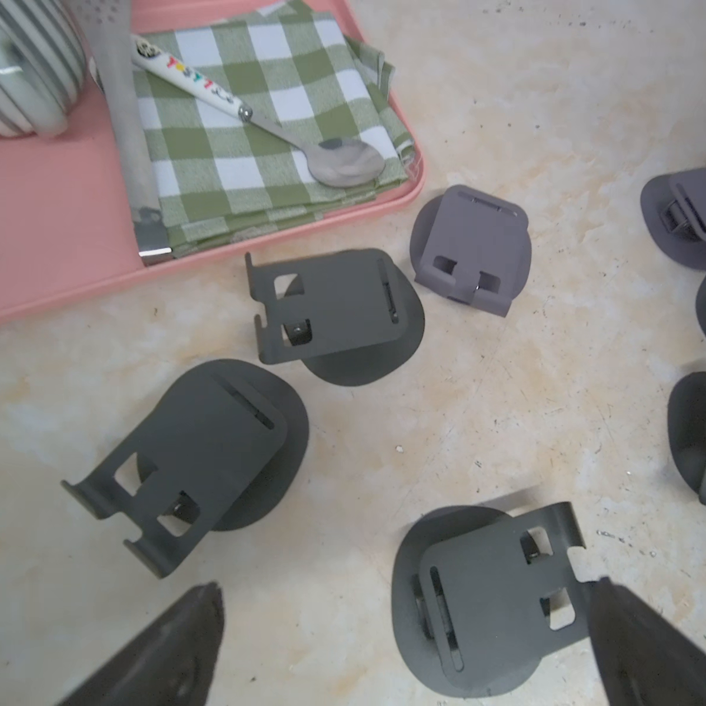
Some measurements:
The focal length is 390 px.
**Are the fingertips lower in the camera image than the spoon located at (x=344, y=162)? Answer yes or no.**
Yes.

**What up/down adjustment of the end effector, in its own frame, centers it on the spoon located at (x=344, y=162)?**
Up 8.7 centimetres.

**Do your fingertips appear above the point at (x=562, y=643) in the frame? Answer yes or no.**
Yes.

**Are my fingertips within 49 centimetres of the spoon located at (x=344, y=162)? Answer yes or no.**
Yes.

